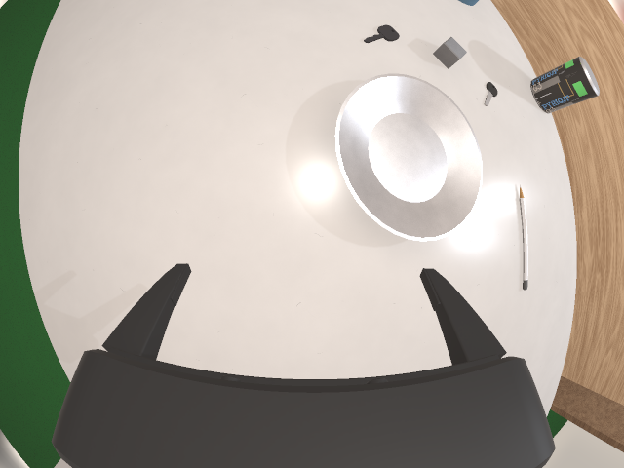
<question>Is the key located at (490, 93) positioned less than 60 centimeters from the arm's fingertips? Reply YES or NO.</question>
<answer>YES</answer>
<question>distance gripper fingertips→the plate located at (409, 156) in cm?</question>
<answer>around 16.5 centimeters</answer>
<question>The block - right of the hand or not? Reply YES or NO.</question>
<answer>YES</answer>
<question>In image terms, is the key located at (384, 33) left of the end effector? Reply YES or NO.</question>
<answer>NO</answer>
